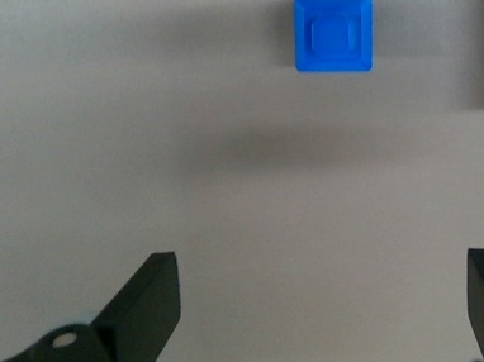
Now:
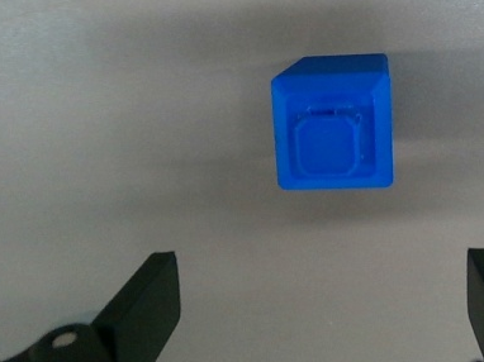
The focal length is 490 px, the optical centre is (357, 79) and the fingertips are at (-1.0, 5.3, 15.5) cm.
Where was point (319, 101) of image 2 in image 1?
[326, 11]
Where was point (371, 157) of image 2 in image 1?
[358, 48]
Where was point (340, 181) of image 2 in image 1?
[337, 64]
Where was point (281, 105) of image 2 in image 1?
[301, 13]
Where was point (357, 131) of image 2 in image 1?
[350, 28]
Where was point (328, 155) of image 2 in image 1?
[331, 41]
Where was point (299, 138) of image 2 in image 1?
[313, 30]
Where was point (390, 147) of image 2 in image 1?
[371, 45]
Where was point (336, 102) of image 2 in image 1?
[337, 11]
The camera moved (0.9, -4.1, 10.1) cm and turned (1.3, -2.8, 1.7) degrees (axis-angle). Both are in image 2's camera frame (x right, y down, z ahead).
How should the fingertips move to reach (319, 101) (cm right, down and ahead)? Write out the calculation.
In image 1: (326, 11)
Lens distortion: small
Corrected for the turn = (326, 11) rotated by (-1.3, 2.8, -1.7) degrees = (348, 23)
Parallax in y = 23 - 101 = -78 px
Pixels from centre = 23 - 79 = -56 px
Depth = (focal length · move down - pixels from centre · move ahead) / parallax = (490 · (-4.1) - (-56) · 10.1) / (-78) = (-2009 - (-565.6)) / (-78) = -1443.4 / (-78) = 18.5 cm
Right of the camera = (x - centre x) · depth / focal length = (319 - 357) · 18.5 / 490 = -1.4 cm
Down from the camera = (y - centre y) · depth / focal length = (101 - 79) · 18.5 / 490 = 0.8 cm
From the fingertips = (right, down, depth) - fingertips = (-1.4, 0.8, 18.5) - (-1.0, 5.3, 15.5) = (-0.4, -4.5, 3.0) cm
Is that point where the fingertips would close? no
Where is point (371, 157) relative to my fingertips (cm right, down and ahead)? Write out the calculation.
In image 1: (358, 48)
Lens distortion: small
Corrected for the turn = (358, 48) rotated by (-1.3, 2.8, -1.7) degrees = (381, 59)
Parallax in y = 59 - 157 = -98 px
Pixels from centre = 59 - 79 = -20 px
Depth = (focal length · move down - pixels from centre · move ahead) / parallax = (490 · (-4.1) - (-20) · 10.1) / (-98) = (-2009 - (-202)) / (-98) = -1807 / (-98) = 18.4 cm
Right of the camera = (x - centre x) · depth / focal length = (371 - 357) · 18.4 / 490 = 0.5 cm
Down from the camera = (y - centre y) · depth / focal length = (157 - 79) · 18.4 / 490 = 2.9 cm
From the fingertips = (right, down, depth) - fingertips = (0.5, 2.9, 18.4) - (-1.0, 5.3, 15.5) = (1.5, -2.4, 2.9) cm
Is that point where the fingertips would close? no
